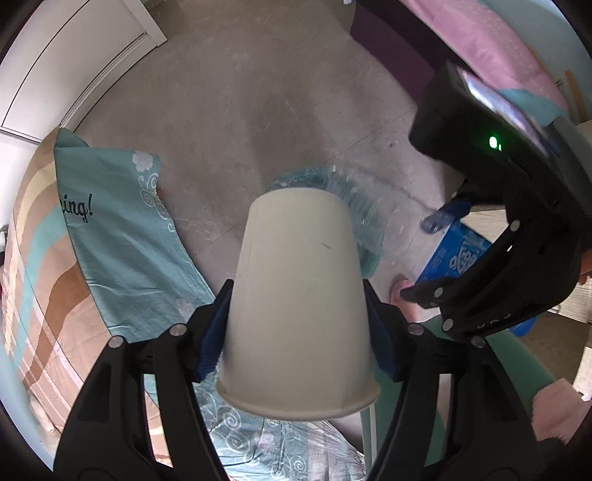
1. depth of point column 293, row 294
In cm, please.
Approximately 8.7 cm.
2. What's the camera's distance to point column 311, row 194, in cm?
The camera is 11.5 cm from point column 311, row 194.
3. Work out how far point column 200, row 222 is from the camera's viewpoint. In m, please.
Somewhere near 0.386 m.
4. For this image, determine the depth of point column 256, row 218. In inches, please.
Depth: 4.5 in.
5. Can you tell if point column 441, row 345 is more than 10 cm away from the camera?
Nope
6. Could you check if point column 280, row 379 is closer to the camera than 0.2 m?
Yep
